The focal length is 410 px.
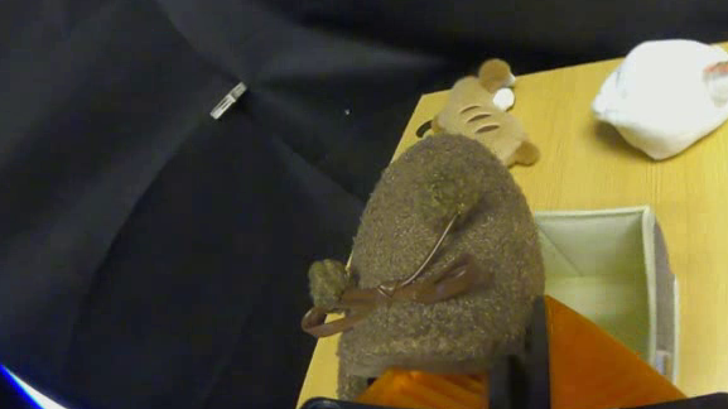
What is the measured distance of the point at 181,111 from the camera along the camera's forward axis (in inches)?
34.31

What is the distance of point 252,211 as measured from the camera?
964mm

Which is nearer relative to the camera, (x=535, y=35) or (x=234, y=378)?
(x=535, y=35)

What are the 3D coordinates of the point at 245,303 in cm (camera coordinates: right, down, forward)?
(-29.6, 26.6, 93.2)

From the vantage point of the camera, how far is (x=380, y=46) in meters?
0.802

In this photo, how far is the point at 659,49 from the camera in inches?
12.98

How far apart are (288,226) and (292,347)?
34.1cm

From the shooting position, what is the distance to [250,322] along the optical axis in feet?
3.059

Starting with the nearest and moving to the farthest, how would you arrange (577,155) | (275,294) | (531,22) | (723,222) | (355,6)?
(723,222) < (577,155) < (531,22) < (355,6) < (275,294)

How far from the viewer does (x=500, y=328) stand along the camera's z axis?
0.378 feet

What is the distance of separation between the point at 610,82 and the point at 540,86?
0.210 m

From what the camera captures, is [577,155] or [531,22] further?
[531,22]

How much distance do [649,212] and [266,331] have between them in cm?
91.3

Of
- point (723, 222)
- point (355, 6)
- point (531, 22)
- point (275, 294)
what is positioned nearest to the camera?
point (723, 222)

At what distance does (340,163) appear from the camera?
106.7cm

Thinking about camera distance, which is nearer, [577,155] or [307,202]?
[577,155]

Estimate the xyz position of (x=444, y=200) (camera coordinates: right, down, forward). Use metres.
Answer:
(0.029, -0.002, 0.147)

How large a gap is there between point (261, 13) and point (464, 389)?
36.54 inches

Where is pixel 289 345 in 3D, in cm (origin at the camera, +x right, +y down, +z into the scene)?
(-21.3, 39.6, 97.7)

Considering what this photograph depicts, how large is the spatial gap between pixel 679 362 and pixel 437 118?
531 mm

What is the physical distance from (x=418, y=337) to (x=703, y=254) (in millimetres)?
372

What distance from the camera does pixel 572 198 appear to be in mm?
457

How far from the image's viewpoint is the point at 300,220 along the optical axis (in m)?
1.026
